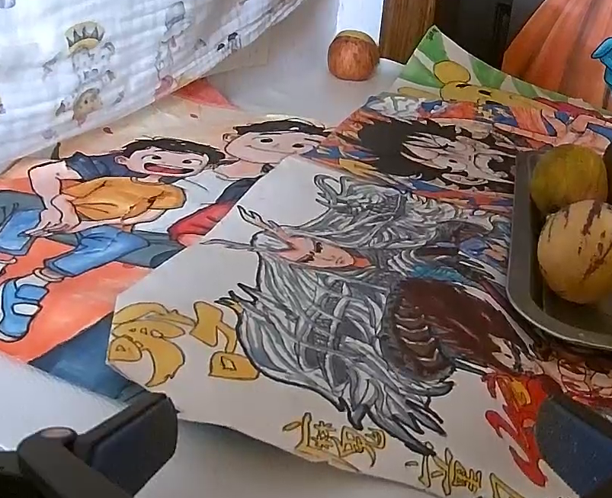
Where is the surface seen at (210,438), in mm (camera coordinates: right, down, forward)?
(-31, 60, 171)

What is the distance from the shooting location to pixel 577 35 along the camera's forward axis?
86.2 cm

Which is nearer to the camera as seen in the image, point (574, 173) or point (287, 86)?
point (574, 173)

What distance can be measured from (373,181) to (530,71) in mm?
706

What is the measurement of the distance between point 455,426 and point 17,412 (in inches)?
5.89

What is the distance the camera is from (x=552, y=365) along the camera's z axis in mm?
220

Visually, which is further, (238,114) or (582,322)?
(238,114)

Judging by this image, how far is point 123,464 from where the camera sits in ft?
0.347

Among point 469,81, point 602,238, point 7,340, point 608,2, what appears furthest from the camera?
point 608,2

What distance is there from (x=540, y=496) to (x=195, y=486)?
0.108 m

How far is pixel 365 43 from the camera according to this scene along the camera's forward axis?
0.693m

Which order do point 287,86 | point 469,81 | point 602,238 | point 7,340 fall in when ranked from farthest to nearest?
point 469,81 → point 287,86 → point 602,238 → point 7,340

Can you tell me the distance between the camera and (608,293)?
247mm

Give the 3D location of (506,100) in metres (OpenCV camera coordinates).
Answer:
(0.263, -0.199, 0.698)

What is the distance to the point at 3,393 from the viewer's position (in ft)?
0.591

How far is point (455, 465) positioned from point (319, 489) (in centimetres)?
4.1

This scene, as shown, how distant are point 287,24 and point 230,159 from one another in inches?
12.84

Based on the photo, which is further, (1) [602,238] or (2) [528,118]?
(2) [528,118]

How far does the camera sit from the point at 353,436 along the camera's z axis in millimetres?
162

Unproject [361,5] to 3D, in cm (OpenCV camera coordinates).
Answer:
(7.7, -36.0, 78.0)

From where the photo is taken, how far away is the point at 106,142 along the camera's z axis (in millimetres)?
401

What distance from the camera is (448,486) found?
0.148m

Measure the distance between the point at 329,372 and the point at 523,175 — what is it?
0.282 metres
